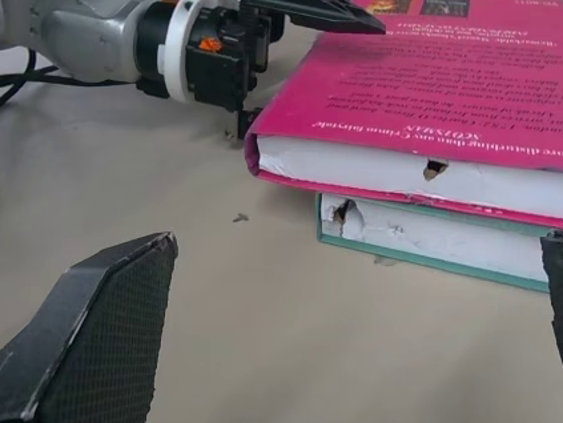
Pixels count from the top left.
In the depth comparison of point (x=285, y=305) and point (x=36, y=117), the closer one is point (x=285, y=305).
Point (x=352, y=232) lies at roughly 26 centimetres from the camera.
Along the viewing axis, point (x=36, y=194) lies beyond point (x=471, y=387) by 11 centimetres.
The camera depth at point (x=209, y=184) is 31 centimetres.
